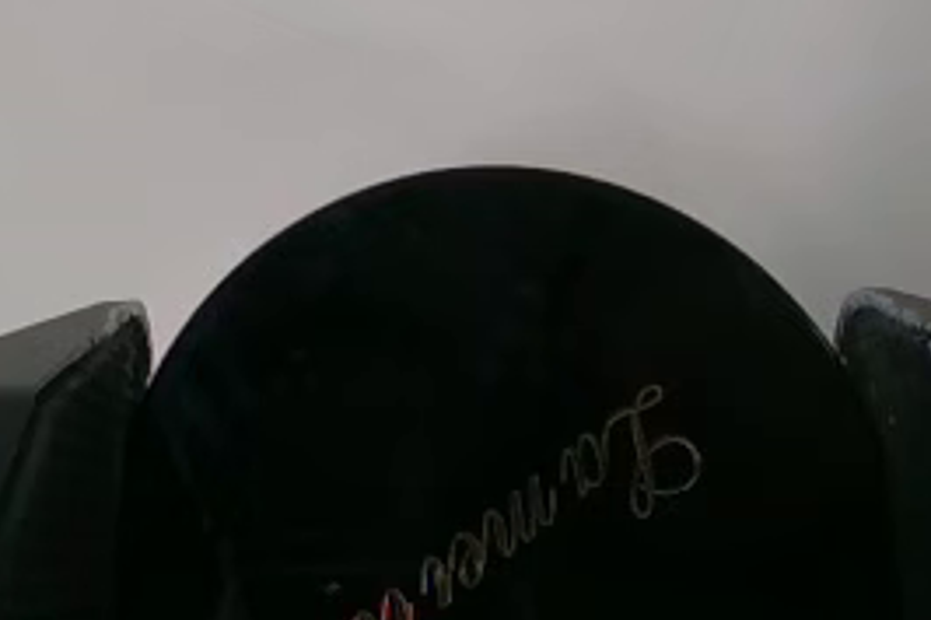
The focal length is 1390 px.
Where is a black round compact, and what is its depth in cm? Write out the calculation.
Location: (516, 604)
Edge pixels: (124, 572), (890, 572)
Size in the image = 890 − 124 = 766 px
Physical size ≈ 4.5 cm
Distance = focal length × physical size ÷ size in the image = 1390 × 4.5 ÷ 766 = 8.2 cm
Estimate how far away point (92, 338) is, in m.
0.083
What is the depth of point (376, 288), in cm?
8.4
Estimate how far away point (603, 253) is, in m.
0.085
